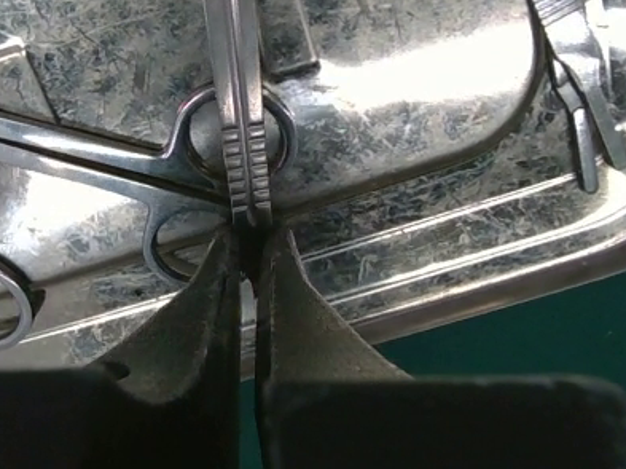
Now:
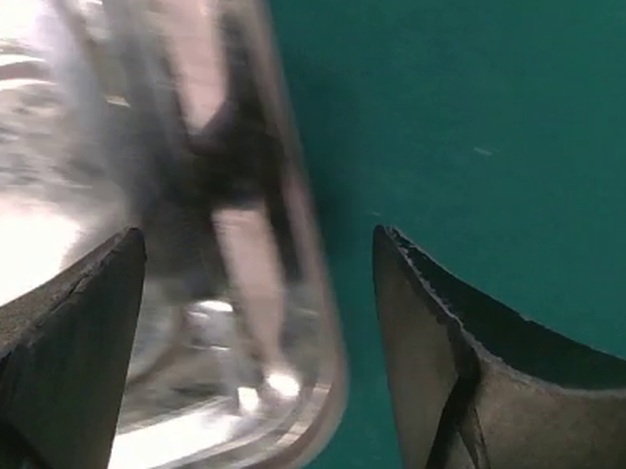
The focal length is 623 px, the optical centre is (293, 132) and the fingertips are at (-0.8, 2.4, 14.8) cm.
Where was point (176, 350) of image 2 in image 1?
[524, 114]
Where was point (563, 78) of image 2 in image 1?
out of view
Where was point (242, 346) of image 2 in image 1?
[605, 107]
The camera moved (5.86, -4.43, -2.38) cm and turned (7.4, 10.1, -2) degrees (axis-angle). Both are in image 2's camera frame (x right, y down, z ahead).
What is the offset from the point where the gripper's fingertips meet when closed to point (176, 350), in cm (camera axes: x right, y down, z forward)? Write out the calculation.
Same point in image 1: (524, 114)
Lens distortion: small
With the camera's turn undone = (524, 114) rotated by (-7.4, -10.1, 2) degrees = (405, 200)
Disparity in x = 405 − 176 = 229 px
Pixels from centre = 405 − 293 = 112 px
Depth = (focal length × move right − pixels from centre × move ahead) / disparity = (623 × 5.86 − 112 × (-2.38)) / 229 = (3650.78 − (-266.56)) / 229 = 3917.34 / 229 = 17.1 cm
Right of the camera = (x − centre x) × depth / focal length = (176 − 293) × 17.1 / 623 = -3.2 cm
Down from the camera = (y − centre y) × depth / focal length = (350 − 132) × 17.1 / 623 = 6.0 cm
From the fingertips = (right, down, depth) − fingertips = (-3.2, 6.0, 17.1) − (-0.8, 2.4, 14.8) = (-2.4, 3.6, 2.3) cm
Between the fingers? no
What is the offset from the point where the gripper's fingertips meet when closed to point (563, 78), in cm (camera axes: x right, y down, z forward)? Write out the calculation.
Same point in image 1: out of view, so can't triangulate
Depth ≈ 17.3 cm
Right of the camera = (x − centre x) × depth / focal length = (563 − 293) × 17.3 / 623 = 7.5 cm
Down from the camera = (y − centre y) × depth / focal length = (78 − 132) × 17.3 / 623 = -1.5 cm
From the fingertips = (right, down, depth) − fingertips = (7.5, -1.5, 17.3) − (-0.8, 2.4, 14.8) = (8.3, -3.9, 2.5) cm
Between the fingers? no
